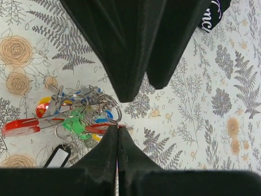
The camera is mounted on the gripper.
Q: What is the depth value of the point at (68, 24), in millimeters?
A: 307
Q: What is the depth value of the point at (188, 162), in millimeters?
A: 396
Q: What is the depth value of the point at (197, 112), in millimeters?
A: 421
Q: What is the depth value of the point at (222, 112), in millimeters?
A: 458
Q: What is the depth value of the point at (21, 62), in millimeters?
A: 270
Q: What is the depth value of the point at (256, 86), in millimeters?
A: 531
